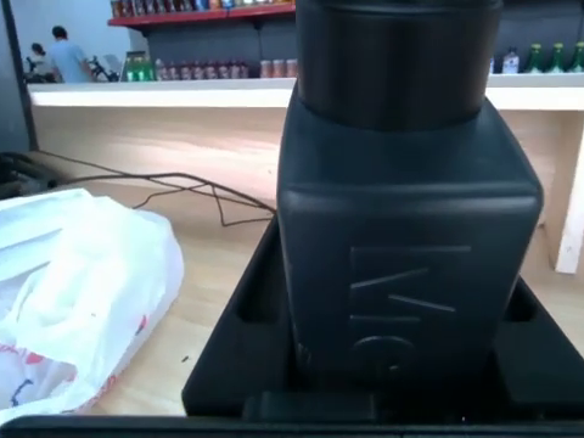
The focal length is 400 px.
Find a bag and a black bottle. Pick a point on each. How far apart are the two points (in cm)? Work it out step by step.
Bag: at (69, 268), depth ≈ 34.6 cm
Black bottle: at (410, 187), depth ≈ 5.3 cm
Gap across the image ≈ 25.4 cm
Depth gap = 34.6 − 5.3 = 29.3 cm
Distance = √(gap across the image² + depth gap²) = √(25.4² + 29.3²) = 38.8 cm
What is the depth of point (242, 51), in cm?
206.6
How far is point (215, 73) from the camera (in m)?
1.901
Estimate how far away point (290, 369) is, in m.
0.073
